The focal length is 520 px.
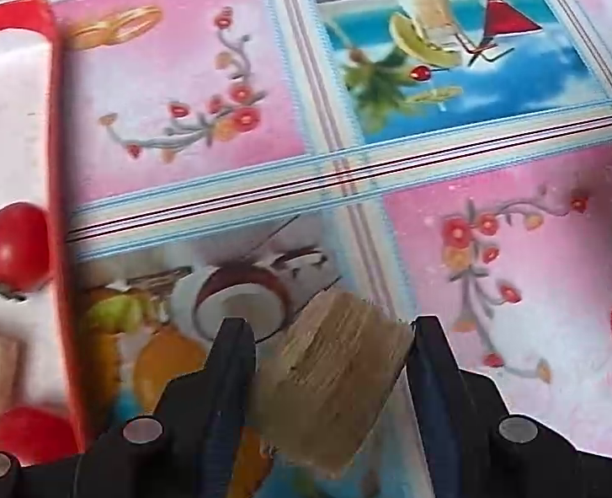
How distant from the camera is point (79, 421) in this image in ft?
0.446

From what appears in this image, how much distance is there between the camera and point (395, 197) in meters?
0.191

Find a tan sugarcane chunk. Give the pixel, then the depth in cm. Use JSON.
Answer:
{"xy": [329, 389], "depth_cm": 9.9}

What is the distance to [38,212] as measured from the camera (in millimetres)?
164

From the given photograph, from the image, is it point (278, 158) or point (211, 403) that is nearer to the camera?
point (211, 403)

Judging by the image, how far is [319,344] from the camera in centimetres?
10.3

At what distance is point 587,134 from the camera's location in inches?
7.91

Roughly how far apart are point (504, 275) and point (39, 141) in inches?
7.65

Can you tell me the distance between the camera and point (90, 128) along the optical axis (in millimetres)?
203

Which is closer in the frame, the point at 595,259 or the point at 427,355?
the point at 427,355

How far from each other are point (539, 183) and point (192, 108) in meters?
0.145

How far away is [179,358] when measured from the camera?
170 mm

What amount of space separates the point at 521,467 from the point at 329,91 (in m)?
0.172

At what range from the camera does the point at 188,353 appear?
171 millimetres

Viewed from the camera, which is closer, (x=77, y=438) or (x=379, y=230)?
(x=77, y=438)

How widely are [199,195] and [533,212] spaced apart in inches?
5.07

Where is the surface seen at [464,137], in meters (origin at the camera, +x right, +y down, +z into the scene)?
(0.064, -0.044, 0.200)

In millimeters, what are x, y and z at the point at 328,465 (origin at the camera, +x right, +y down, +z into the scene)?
(4, 44, 99)
